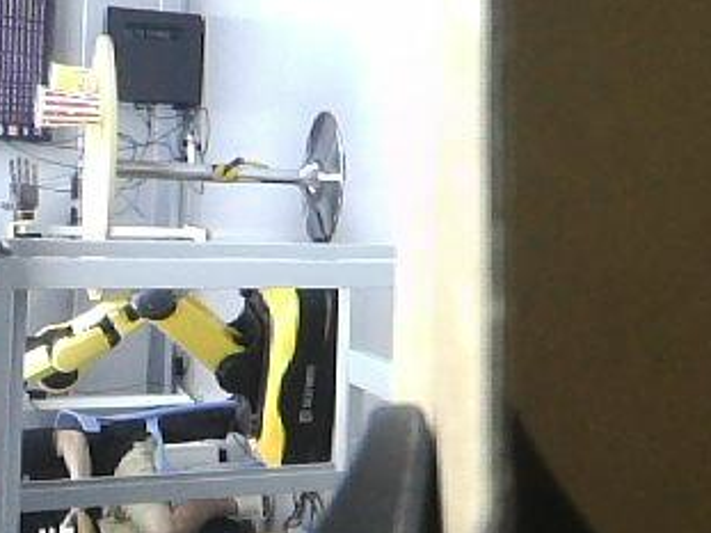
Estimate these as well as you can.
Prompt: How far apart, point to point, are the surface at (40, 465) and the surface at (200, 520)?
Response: ~71 centimeters

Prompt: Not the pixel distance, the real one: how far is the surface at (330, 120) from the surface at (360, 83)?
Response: ~29 centimeters

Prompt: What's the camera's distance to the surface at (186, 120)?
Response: ~579 centimeters

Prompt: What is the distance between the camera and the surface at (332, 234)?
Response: ~401 centimeters

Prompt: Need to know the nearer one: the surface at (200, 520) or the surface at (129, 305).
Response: the surface at (129, 305)

